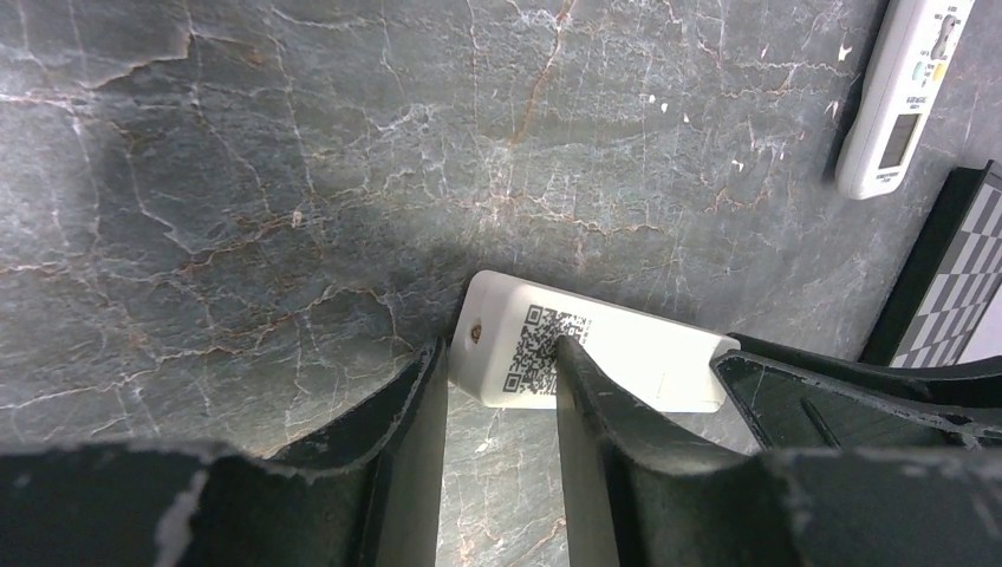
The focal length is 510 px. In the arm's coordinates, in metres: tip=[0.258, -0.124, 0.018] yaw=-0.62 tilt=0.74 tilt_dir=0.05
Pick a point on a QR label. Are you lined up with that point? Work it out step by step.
QR label: pixel (547, 324)
Going straight down, the gripper lands at: (502, 348)
Error right in the image: about 0.009 m
Error up in the image: about 0.009 m
Image right, in the arm's axes = (cos(yaw), sin(yaw)) = (cos(-0.62), sin(-0.62)) = (0.814, -0.581)
Image up, in the arm's axes = (-sin(yaw), cos(yaw)) = (0.581, 0.814)
Move = error right * image right + error up * image up = 0.009 * (0.814, -0.581) + 0.009 * (0.581, 0.814) = (0.013, 0.002) m
Target = tip + move = (0.258, -0.124) + (0.013, 0.002) = (0.271, -0.122) m
Length of the move = sqrt(0.013^2 + 0.002^2) = 0.013 m
Lined up (within 0.02 m)? 0.013 < 0.02, so yes
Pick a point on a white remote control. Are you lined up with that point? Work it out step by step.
White remote control: pixel (923, 23)
Going straight down, the gripper lands at: (502, 348)
Error right in the image: about 0.209 m
Error up in the image: about 0.087 m
Image right, in the arm's axes = (cos(yaw), sin(yaw)) = (cos(-0.62), sin(-0.62)) = (0.814, -0.581)
Image up, in the arm's axes = (-sin(yaw), cos(yaw)) = (0.581, 0.814)
Move = error right * image right + error up * image up = 0.209 * (0.814, -0.581) + 0.087 * (0.581, 0.814) = (0.221, -0.051) m
Target = tip + move = (0.258, -0.124) + (0.221, -0.051) = (0.479, -0.175) m
Length of the move = sqrt(0.221^2 + (-0.051)^2) = 0.227 m
Lined up (within 0.02 m)? 0.227 >= 0.02, so no
